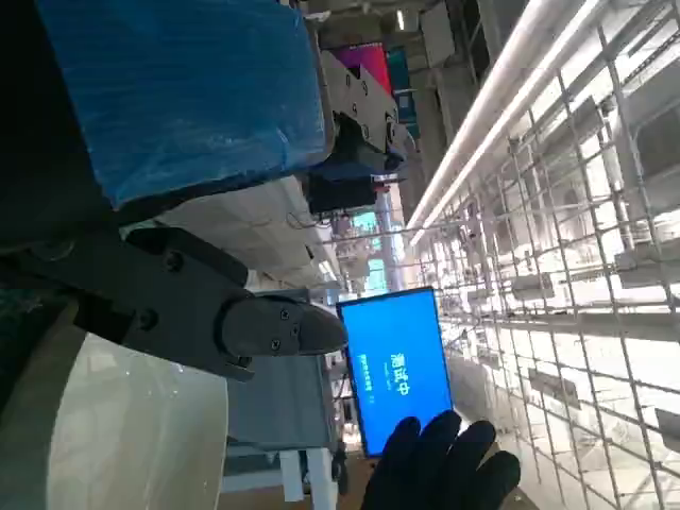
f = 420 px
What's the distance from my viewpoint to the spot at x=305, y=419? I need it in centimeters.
107.4
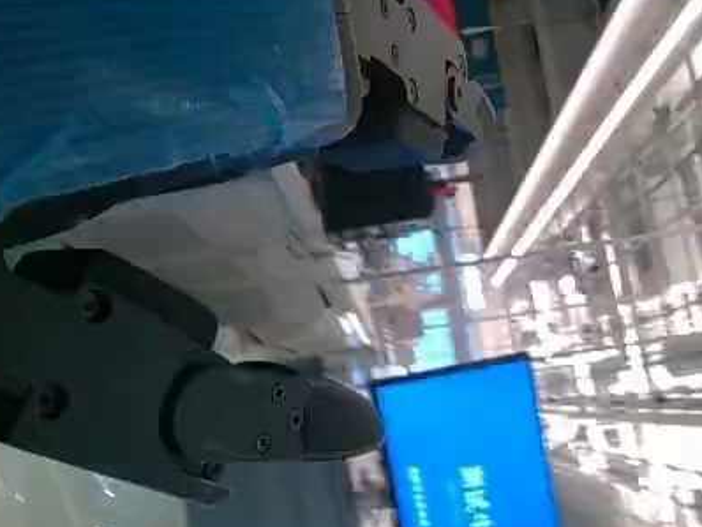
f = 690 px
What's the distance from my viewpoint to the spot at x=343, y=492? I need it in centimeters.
105.4
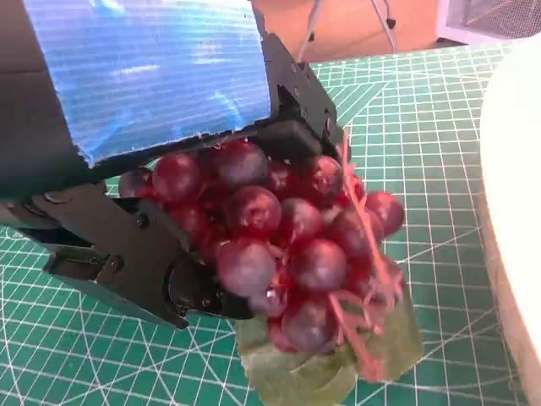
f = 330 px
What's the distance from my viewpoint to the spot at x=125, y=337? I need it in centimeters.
15.0
